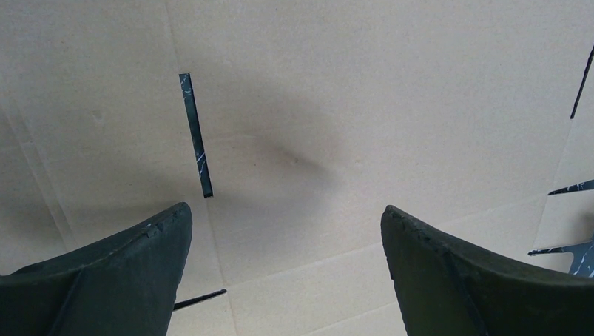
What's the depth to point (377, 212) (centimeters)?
~20.2 centimeters
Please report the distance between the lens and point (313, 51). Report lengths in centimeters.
~15.2 centimeters
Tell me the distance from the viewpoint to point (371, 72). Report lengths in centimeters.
~16.6 centimeters
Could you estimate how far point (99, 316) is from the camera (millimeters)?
~76 millimeters
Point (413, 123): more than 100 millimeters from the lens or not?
Yes
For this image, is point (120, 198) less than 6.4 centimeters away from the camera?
No
